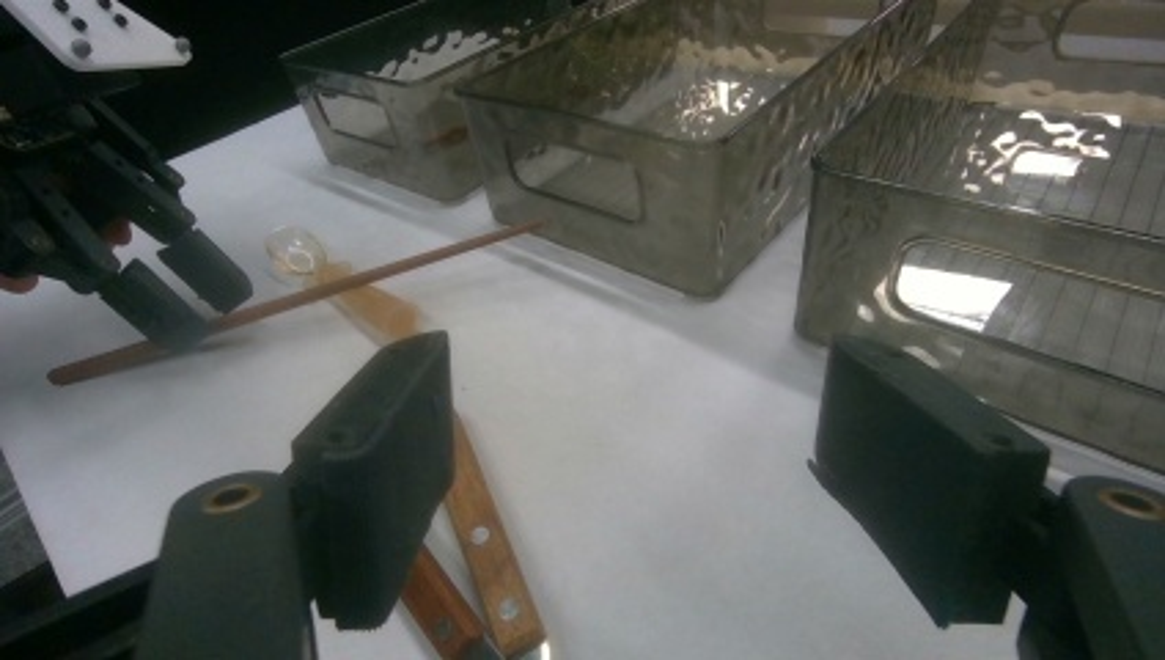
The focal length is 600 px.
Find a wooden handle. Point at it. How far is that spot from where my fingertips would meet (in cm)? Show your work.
Where the fingertips would meet: pixel (629, 365), depth ≈ 11.2 cm
Wooden handle: pixel (512, 611), depth ≈ 16.6 cm
Forward = object depth - fingertip depth = 16.6 - 11.2 = 5.4 cm
Right of the fingertips ≈ -2.8 cm
Down from the fingertips ≈ 7.2 cm
Straight-line distance = sqrt(forward^2 + right^2 + down^2) = sqrt(5.4^2 + (-2.8)^2 + 7.2^2) = 9.4 cm
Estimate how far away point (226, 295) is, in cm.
29.7
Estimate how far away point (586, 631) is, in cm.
17.2
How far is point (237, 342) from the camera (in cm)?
29.6
